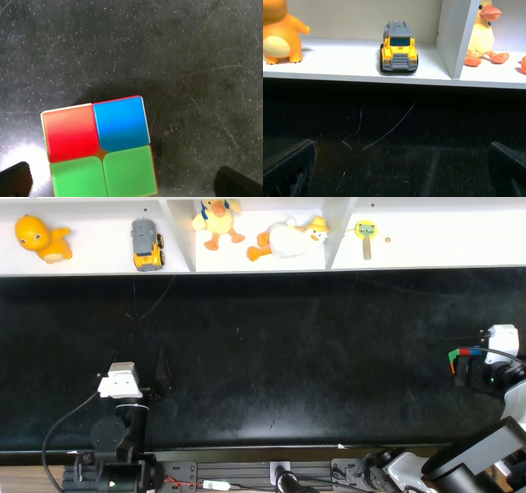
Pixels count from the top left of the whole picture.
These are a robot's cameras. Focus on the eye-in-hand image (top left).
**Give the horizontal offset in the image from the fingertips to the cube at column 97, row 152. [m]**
left: 0.013

